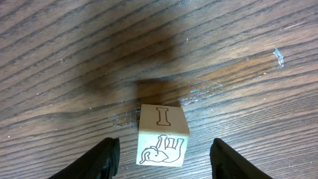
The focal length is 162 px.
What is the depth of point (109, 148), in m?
0.083
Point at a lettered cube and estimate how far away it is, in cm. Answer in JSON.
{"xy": [161, 134], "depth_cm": 9.3}
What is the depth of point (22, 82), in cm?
11.0
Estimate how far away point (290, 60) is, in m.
0.112
